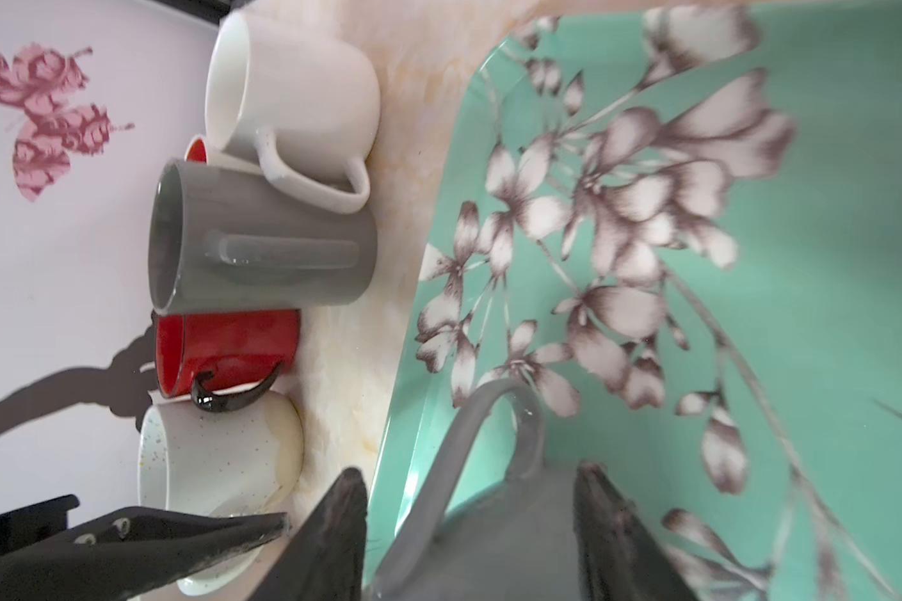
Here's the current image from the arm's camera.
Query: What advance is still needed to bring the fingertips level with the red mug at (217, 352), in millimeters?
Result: 183
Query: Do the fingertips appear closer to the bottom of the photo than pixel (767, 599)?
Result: nope
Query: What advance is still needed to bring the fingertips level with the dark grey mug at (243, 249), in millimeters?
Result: 119
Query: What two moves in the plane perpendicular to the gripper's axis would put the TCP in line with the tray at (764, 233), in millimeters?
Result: right by 94; up by 30
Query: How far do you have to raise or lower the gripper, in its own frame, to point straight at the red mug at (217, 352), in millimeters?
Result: down by 116
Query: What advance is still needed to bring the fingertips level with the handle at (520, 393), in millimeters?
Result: 72
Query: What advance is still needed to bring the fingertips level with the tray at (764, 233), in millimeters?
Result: 63
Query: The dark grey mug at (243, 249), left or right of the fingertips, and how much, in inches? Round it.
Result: left by 4
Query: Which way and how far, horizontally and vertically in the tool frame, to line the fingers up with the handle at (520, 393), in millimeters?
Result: right by 20; down by 43
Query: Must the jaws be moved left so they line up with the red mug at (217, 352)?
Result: yep
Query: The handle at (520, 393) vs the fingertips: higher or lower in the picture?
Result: higher
